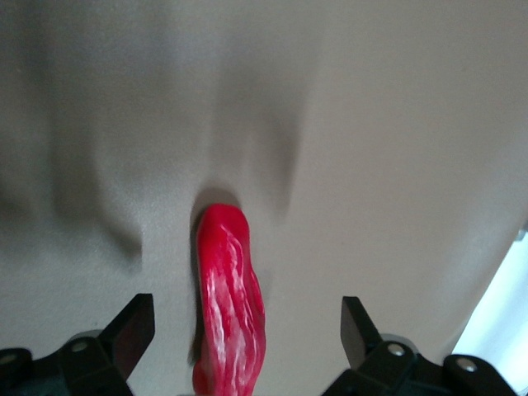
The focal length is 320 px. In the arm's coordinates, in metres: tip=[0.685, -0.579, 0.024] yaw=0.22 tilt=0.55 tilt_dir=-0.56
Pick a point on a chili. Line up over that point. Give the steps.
Chili: pixel (231, 306)
Spot straight below the gripper: (246, 322)
Error right in the picture ≈ -0.006 m
Error up in the picture ≈ 0.013 m
Picture right, in the arm's axes = (cos(yaw), sin(yaw)) = (cos(0.22), sin(0.22)) = (0.976, 0.218)
Picture up, in the arm's axes = (-sin(yaw), cos(yaw)) = (-0.218, 0.976)
Move = error right · picture right + error up · picture up = -0.006 · (0.976, 0.218) + 0.013 · (-0.218, 0.976) = (-0.009, 0.011) m
Goal = tip + move = (0.685, -0.579) + (-0.009, 0.011) = (0.676, -0.568) m
Length of the move = √((-0.009)² + 0.011²) = 0.014 m
Lined up before moving (within 0.02 m)? 0.014 < 0.02, so yes
